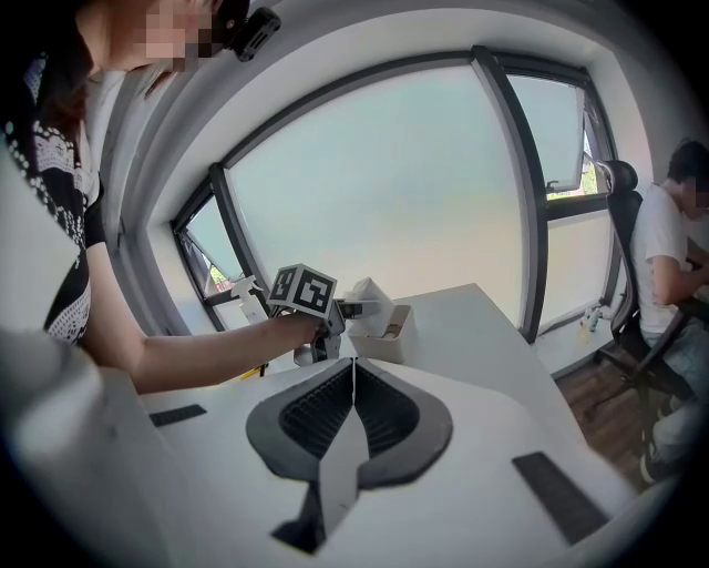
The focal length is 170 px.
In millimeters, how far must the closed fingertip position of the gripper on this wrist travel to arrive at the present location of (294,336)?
156

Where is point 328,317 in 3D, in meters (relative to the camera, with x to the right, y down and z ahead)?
(-0.042, 0.056, 0.249)

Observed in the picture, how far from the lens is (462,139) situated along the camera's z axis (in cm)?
54.6

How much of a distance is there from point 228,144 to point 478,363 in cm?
138.5

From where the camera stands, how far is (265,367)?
0.41 m

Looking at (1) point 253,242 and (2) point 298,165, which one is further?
(1) point 253,242

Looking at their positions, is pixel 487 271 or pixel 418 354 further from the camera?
pixel 487 271

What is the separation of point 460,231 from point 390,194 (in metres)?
0.38

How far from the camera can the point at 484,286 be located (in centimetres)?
76.6

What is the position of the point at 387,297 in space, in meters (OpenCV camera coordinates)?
(0.069, 0.037, 0.368)

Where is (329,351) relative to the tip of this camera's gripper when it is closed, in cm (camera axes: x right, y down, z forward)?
(-3.7, 6.4, 16.0)

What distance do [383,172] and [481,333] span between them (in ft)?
2.44

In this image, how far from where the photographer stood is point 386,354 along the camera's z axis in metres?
0.32

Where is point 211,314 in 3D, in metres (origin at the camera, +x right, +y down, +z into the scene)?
(-1.361, 0.314, 1.269)

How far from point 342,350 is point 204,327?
160.4cm

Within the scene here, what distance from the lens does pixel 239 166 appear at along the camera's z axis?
81.4cm

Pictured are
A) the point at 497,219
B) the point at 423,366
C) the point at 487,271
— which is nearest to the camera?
the point at 423,366

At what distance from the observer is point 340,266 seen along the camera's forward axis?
918 millimetres

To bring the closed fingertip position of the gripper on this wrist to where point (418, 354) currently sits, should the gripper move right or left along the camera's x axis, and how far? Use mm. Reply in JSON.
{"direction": "right", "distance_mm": 133}

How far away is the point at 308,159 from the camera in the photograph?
0.73m

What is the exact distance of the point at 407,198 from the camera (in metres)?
0.71

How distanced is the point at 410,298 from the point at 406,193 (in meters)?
0.50

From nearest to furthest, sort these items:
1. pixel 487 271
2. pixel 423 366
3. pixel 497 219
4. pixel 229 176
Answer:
pixel 423 366
pixel 497 219
pixel 487 271
pixel 229 176

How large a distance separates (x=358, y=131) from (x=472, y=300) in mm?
854

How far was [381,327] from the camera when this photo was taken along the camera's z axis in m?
0.34

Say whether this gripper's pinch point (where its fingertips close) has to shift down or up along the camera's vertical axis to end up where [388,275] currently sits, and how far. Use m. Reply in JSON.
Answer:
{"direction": "up", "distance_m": 0.082}
